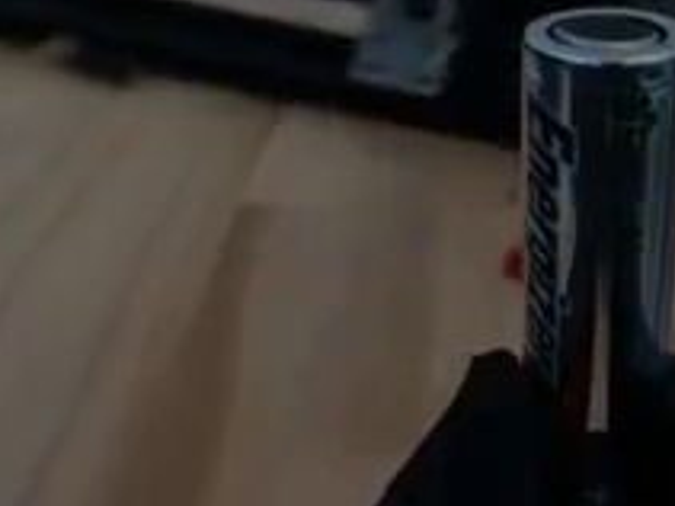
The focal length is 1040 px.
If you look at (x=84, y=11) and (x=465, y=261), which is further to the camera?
(x=84, y=11)

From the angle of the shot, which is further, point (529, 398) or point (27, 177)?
point (27, 177)

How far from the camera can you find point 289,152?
0.535 metres

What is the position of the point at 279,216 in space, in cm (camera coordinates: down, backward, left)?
(-1.7, -48.1, 2.4)

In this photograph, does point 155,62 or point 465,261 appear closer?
point 465,261

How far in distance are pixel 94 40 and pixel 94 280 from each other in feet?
0.695

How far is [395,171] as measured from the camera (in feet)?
1.761

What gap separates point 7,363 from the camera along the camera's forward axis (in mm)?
372

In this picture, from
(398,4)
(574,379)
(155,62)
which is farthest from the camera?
(398,4)

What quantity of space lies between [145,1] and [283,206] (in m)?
0.219

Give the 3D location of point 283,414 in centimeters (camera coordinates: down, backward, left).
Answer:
(5.6, -36.9, 1.7)

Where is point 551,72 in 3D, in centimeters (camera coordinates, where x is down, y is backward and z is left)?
(-1.5, -8.5, -1.8)

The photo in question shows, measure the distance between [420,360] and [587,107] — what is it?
325 mm

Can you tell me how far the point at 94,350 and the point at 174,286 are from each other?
1.93 inches

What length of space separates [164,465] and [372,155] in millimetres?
248

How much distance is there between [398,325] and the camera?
0.424 m

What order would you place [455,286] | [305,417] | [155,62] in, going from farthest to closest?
1. [155,62]
2. [455,286]
3. [305,417]

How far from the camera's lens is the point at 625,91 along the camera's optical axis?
0.083m

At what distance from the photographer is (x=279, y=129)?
0.555 metres

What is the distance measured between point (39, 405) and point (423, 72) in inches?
12.54

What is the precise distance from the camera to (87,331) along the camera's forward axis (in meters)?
0.393

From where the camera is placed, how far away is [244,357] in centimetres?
39.2

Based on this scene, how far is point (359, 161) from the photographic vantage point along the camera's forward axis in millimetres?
537
